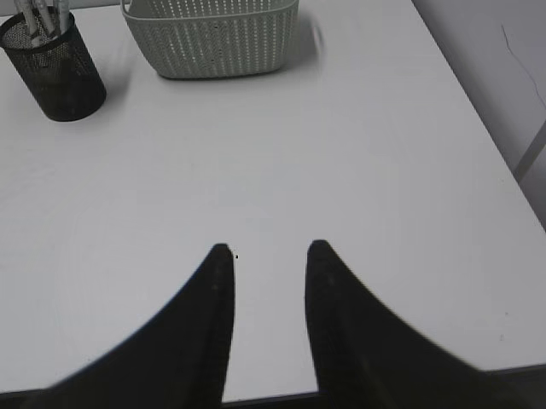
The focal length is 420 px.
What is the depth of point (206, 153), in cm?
44.5
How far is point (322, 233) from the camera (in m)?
0.380
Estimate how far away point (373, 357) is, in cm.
6.8
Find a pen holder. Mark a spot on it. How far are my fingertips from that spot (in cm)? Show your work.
Where the fingertips would meet: pixel (270, 276), depth ≈ 12.1 cm
Pen holder: pixel (57, 70), depth ≈ 44.0 cm
Forward = object depth - fingertip depth = 44.0 - 12.1 = 31.9 cm
Right of the fingertips ≈ -22.5 cm
Down from the fingertips ≈ -14.9 cm
Total distance = sqrt(forward^2 + right^2 + down^2) = sqrt(31.9^2 + (-22.5)^2 + (-14.9)^2) = 41.8 cm
